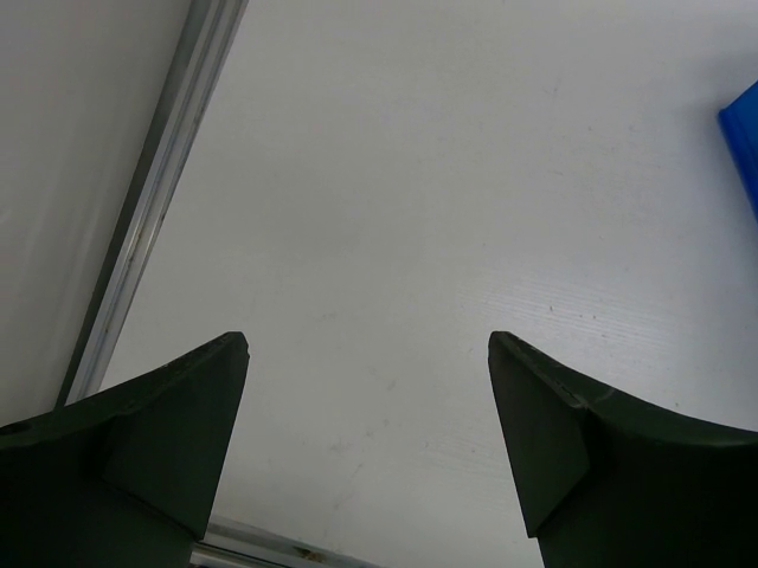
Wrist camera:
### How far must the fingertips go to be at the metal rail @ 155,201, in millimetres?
445 mm

